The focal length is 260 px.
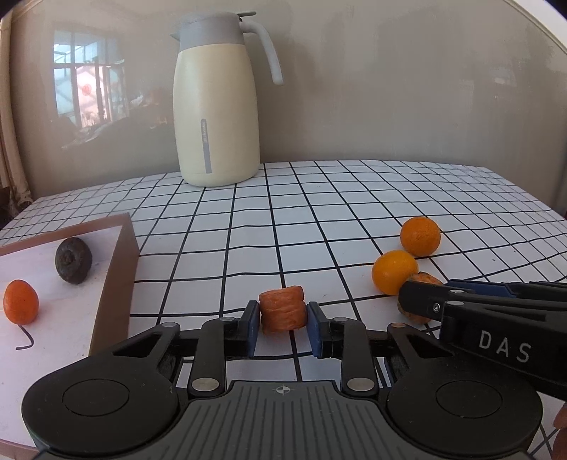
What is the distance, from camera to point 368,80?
0.431 meters

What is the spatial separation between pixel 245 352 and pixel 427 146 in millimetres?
598

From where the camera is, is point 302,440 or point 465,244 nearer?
point 302,440

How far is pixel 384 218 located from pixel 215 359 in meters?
0.265

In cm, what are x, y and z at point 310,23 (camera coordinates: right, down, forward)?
(5.1, -41.2, 36.4)

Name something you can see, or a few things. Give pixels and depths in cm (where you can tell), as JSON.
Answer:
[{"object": "dark wrinkled fruit", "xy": [73, 260], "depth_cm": 18.7}, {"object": "shallow brown box", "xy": [117, 268], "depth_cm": 16.4}, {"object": "cream jug", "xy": [216, 117], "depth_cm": 32.7}, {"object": "ridged orange chunk", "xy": [281, 310], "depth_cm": 13.7}, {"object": "bruised fruit", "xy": [427, 278]}]

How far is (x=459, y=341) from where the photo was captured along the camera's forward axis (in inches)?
3.12

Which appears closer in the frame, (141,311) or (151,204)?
(141,311)

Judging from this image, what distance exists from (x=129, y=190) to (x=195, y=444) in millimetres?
455

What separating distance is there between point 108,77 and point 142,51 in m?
0.090

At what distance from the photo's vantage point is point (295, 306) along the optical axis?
5.46 inches

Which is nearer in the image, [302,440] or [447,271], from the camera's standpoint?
[302,440]

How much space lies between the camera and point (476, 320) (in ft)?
0.238

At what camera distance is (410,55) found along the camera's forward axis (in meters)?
0.399

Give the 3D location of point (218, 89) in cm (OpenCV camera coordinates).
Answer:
(-8.8, -21.3, 31.1)

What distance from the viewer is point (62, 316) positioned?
160 millimetres

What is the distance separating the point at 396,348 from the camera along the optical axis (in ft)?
0.258

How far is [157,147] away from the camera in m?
0.463
